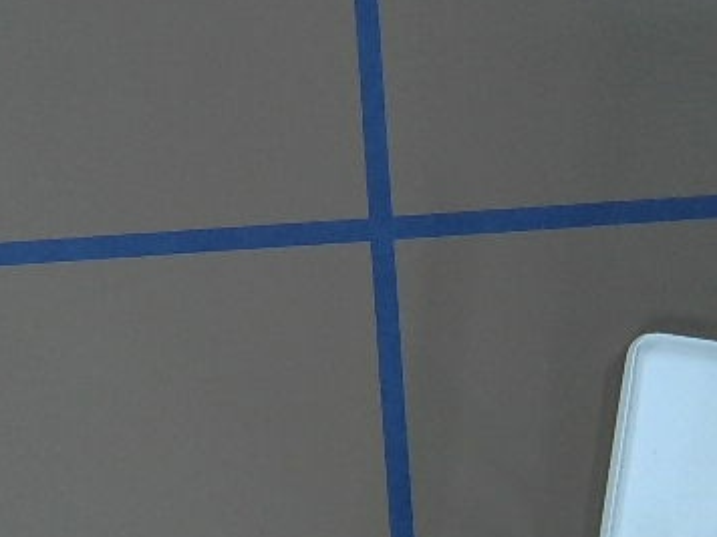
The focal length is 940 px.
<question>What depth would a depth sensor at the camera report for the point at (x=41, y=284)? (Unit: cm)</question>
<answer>39.2</answer>
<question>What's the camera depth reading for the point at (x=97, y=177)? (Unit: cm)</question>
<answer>39.7</answer>
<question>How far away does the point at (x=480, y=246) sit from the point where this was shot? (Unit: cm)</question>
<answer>40.8</answer>
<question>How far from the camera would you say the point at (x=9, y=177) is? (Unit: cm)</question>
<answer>39.4</answer>
